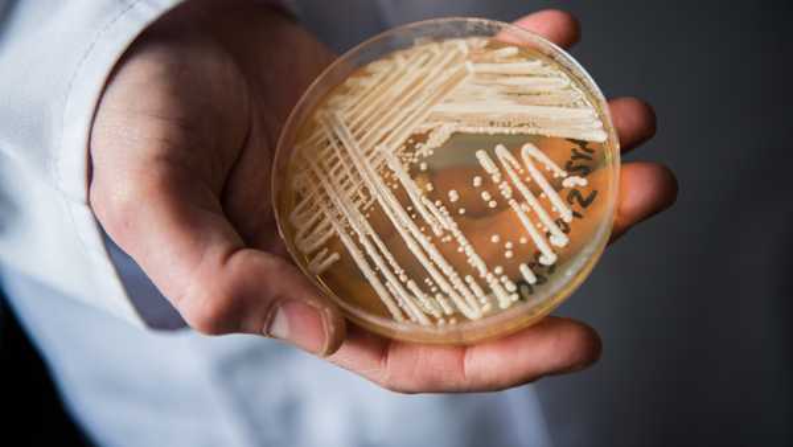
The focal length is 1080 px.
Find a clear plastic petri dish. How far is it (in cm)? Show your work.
Pixel: (447, 180)
Edges: (280, 228), (613, 135)
Apparent size = sqrt((613 - 280)^2 + (228 - 135)^2) = 346 px
Actual size ≈ 8.9 cm
Depth = focal length * actual size / apparent size = 1080 * 8.9 / 346 = 27.8 cm
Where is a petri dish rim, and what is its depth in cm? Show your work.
Pixel: (403, 41)
Edges: (385, 33), (517, 329)
Apparent size = sqrt((517 - 385)^2 + (329 - 33)^2) = 324 px
Actual size ≈ 8.8 cm
Depth = focal length * actual size / apparent size = 1080 * 8.8 / 324 = 29.3 cm
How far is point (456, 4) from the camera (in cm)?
33.2
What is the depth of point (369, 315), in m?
0.26
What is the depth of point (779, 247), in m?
0.35
